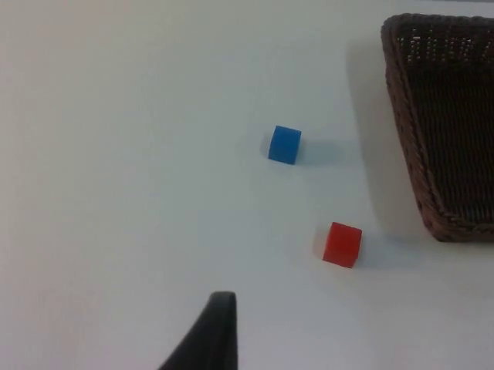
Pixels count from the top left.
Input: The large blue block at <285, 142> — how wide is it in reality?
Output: ~3.0 cm
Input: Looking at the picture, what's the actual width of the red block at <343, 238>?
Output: ~3.1 cm
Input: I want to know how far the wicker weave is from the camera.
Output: ~58.4 cm
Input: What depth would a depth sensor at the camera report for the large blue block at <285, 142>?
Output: ~50.1 cm
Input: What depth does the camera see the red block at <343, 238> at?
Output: ~44.3 cm
